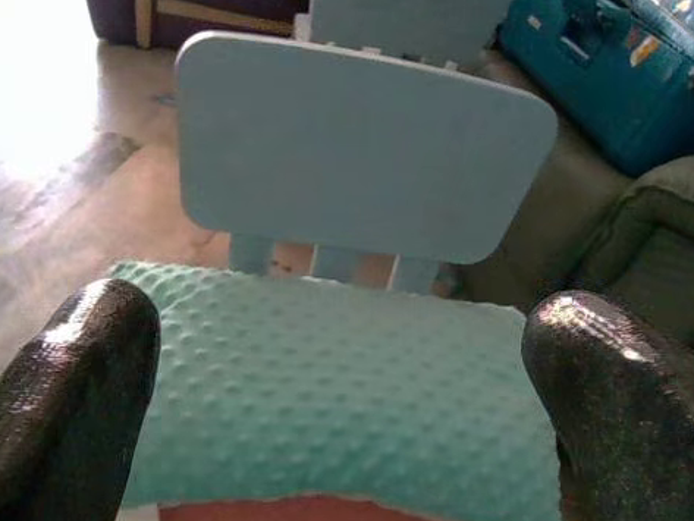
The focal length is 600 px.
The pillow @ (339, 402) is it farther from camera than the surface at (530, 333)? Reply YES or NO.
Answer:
YES.
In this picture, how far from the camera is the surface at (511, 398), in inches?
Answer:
20.6 inches.
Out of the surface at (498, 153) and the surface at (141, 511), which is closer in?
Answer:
The surface at (141, 511).
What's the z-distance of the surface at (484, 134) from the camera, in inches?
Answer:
23.4 inches.
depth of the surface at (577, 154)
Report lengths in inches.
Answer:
38.9 inches.
